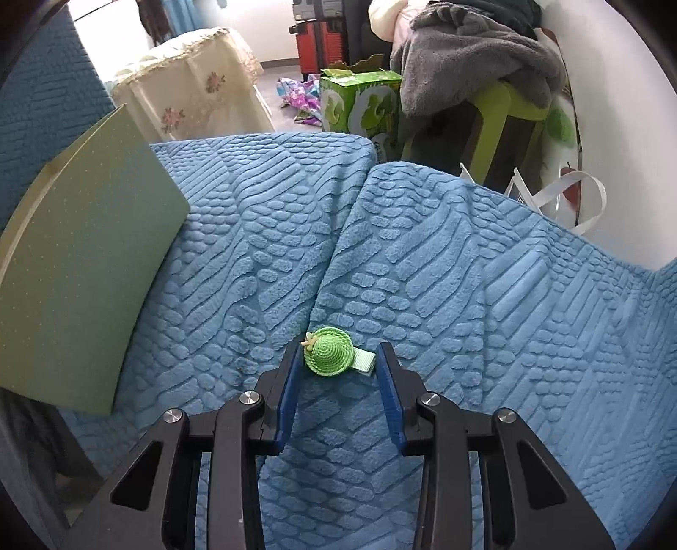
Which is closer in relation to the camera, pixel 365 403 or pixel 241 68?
pixel 365 403

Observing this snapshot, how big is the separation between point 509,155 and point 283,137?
49.0 cm

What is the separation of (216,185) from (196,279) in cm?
9.6

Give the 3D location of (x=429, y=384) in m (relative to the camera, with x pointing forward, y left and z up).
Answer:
(0.118, -0.047, -0.051)

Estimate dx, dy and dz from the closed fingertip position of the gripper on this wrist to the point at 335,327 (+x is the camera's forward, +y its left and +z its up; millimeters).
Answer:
(5, 2, 13)

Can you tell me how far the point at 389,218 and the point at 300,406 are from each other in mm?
126

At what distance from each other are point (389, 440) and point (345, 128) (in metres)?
0.60

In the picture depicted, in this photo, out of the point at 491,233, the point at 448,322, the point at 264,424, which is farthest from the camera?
the point at 491,233

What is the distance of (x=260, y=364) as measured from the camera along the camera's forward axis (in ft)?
0.42

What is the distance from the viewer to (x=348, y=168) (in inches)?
7.52

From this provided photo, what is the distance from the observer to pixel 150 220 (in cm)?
14.3

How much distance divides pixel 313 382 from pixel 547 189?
47.2 centimetres

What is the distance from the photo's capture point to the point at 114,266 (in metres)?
0.12

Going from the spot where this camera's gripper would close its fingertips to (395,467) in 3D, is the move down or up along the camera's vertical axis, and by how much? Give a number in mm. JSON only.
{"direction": "down", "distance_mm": 54}

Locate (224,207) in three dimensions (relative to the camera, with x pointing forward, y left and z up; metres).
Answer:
(0.185, 0.088, 0.059)

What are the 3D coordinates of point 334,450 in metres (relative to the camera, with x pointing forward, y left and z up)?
(0.106, 0.001, -0.081)

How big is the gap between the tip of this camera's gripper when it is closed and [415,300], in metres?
0.05

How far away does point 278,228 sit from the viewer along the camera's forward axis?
0.17 metres

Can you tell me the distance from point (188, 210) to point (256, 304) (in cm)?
11.0

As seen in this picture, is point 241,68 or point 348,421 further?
point 241,68

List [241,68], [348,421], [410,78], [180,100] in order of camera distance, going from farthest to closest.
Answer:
[241,68], [410,78], [180,100], [348,421]

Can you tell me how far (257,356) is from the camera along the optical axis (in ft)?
0.42

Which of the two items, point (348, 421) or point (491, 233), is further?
point (491, 233)

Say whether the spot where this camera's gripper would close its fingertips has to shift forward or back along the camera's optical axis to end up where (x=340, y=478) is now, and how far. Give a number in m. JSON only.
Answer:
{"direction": "back", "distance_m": 0.030}

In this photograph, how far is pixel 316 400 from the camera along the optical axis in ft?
0.39

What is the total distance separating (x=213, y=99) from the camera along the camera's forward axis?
427 mm

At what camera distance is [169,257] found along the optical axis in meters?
0.17
